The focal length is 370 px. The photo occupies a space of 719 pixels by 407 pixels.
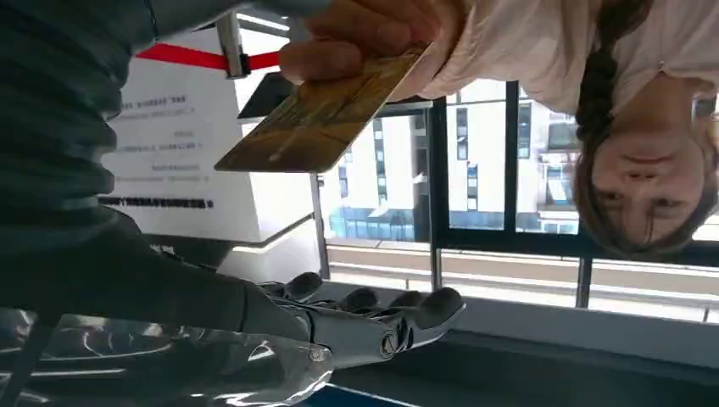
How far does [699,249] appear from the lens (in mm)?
2512

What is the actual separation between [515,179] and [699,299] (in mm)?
1654

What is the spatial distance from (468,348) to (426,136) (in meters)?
1.849

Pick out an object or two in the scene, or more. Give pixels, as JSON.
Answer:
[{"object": "gold-brown card", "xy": [322, 115]}]

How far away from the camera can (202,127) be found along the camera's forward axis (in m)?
2.812

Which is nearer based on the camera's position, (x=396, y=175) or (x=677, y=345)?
(x=677, y=345)

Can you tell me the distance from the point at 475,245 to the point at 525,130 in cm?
106.5

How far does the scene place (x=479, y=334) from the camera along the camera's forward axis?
10.117 feet

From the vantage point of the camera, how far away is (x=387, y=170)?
11.705 feet

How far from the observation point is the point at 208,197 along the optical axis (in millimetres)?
2986

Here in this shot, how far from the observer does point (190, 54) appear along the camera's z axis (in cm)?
111.1

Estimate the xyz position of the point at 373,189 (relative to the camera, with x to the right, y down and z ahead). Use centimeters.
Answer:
(13.0, -16.4, 366.9)

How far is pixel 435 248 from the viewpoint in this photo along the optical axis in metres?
3.479

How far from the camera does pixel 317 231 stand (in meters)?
3.818

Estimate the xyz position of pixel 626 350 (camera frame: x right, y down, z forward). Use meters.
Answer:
(1.965, 1.071, 2.684)

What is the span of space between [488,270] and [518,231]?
0.576 metres
